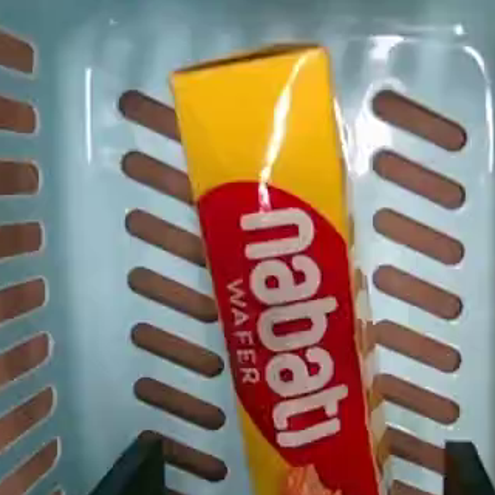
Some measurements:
Can you see if the basket at (460, 58) is left of the fingertips? No
Measure how far the yellow wafer box at (291, 334) is from the gripper's fingertips. A rough figure will do. Estimated at 0.04 meters.
Given the gripper's current pointing direction, how far ahead of the fingertips is the basket at (460, 58)? A rough figure will do. Approx. 0.08 meters.
Identify whether the end effector should move up or down in the wrist image to point at the basket at (460, 58). I'd say up.
